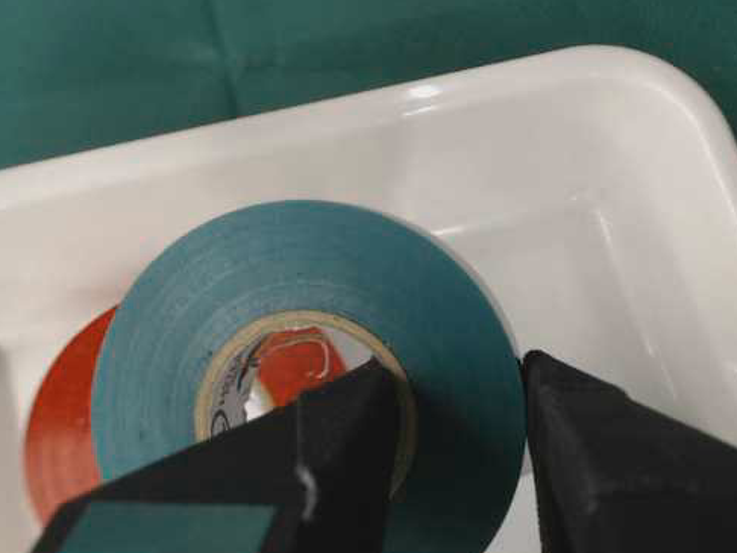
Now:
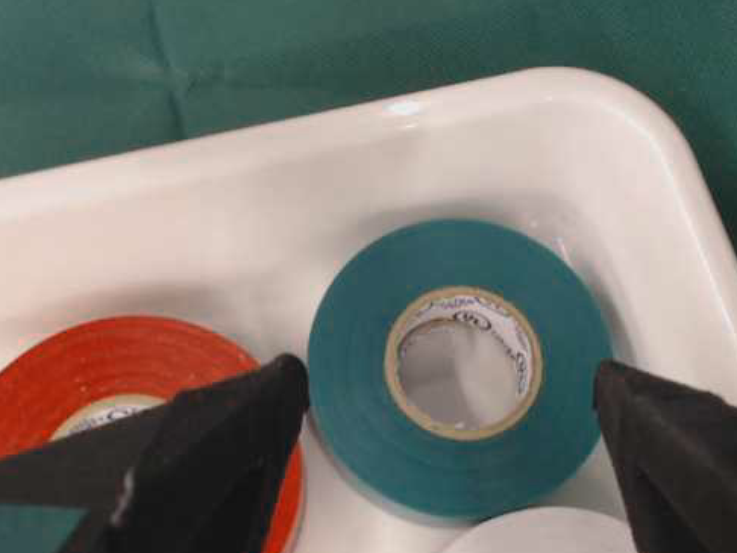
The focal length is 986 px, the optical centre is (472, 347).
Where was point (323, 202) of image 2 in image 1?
[372, 176]
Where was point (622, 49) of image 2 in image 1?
[657, 30]
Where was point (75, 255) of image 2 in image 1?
[140, 226]
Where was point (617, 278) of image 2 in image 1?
[653, 249]
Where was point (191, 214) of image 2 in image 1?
[249, 187]
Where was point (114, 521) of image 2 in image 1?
on the gripper
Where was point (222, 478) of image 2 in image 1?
on the gripper
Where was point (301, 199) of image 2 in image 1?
[351, 173]
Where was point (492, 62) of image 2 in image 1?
[531, 44]
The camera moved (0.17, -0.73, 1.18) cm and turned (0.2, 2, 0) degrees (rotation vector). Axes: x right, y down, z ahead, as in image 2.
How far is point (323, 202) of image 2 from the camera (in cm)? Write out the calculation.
Same point in image 1: (372, 176)
Lens distortion: small
Without the rotation = (372, 176) rotated by (-0.2, -2, 0) degrees = (337, 179)
Parallax in y = 179 − 202 = -23 px
Pixels from centre = 179 − 347 = -168 px
Depth = (focal length × move down − pixels from centre × move ahead) / parallax = (986 × (-0.73) − (-168) × 1.18) / (-23) = (-719.78 − (-198.24)) / (-23) = -521.54 / (-23) = 22.7 cm
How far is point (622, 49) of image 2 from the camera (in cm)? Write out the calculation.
Same point in image 1: (657, 30)
Lens distortion: small
Without the rotation = (657, 30) rotated by (-0.2, -2, 0) degrees = (621, 36)
Parallax in y = 36 − 49 = -13 px
Pixels from centre = 36 − 347 = -311 px
Depth = (focal length × move down − pixels from centre × move ahead) / parallax = (986 × (-0.73) − (-311) × 1.18) / (-13) = (-719.78 − (-366.98)) / (-13) = -352.8 / (-13) = 27.1 cm
